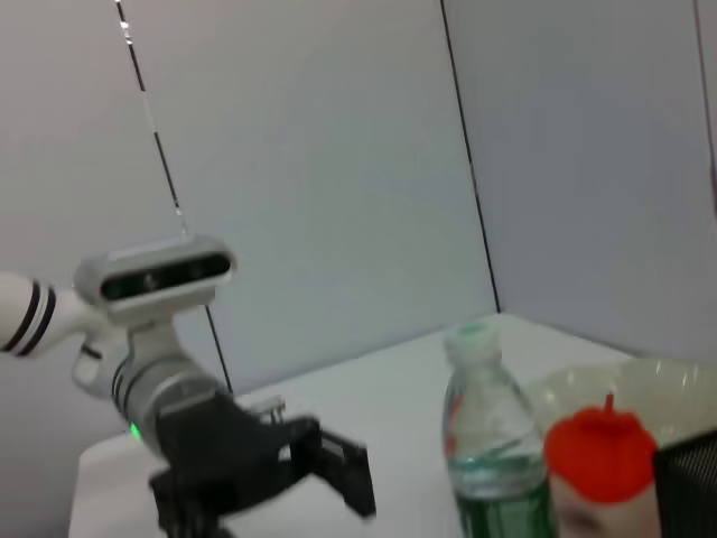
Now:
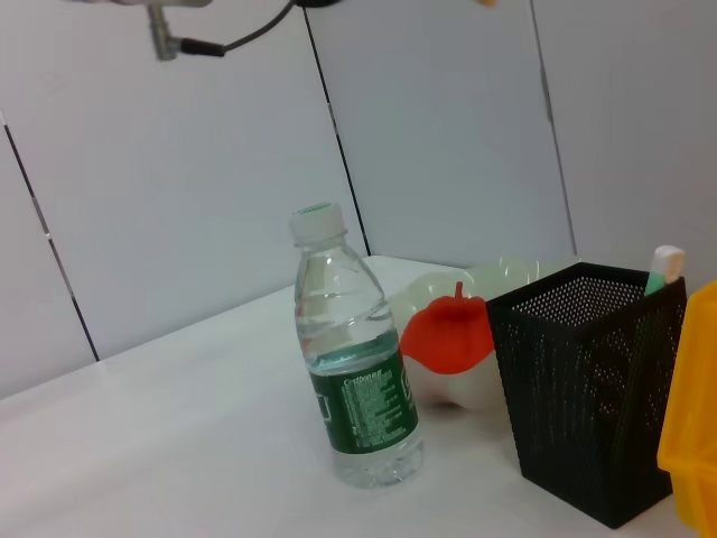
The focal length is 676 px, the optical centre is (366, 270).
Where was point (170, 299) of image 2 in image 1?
[304, 346]
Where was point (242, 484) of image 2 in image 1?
out of view
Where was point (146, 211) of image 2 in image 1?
[288, 261]
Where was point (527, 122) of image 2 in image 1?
[688, 210]
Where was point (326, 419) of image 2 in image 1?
[466, 535]
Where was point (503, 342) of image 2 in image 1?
[668, 493]
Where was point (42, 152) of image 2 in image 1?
[200, 205]
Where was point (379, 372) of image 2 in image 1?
[527, 501]
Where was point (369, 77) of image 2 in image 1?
[514, 141]
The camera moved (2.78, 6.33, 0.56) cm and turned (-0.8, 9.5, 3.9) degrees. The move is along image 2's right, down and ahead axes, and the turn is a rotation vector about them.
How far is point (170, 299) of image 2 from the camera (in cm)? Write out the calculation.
Same point in image 1: (304, 346)
Lens distortion: small
Corrected for the turn = (304, 346) rotated by (0.8, -9.5, -3.9) degrees = (194, 347)
Disparity in y = 347 − 299 = 48 px
Pixels from centre = 347 − 270 = 77 px
Depth = (focal length × move down − pixels from centre × move ahead) ÷ disparity = (676 × 6.33 − 77 × 0.56) ÷ 48 = (4279.08 − 43.12) ÷ 48 = 4235.96 ÷ 48 = 88.2 cm
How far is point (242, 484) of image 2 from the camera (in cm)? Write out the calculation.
Same point in image 1: out of view, so can't triangulate
Estimated depth ≈ 47.4 cm
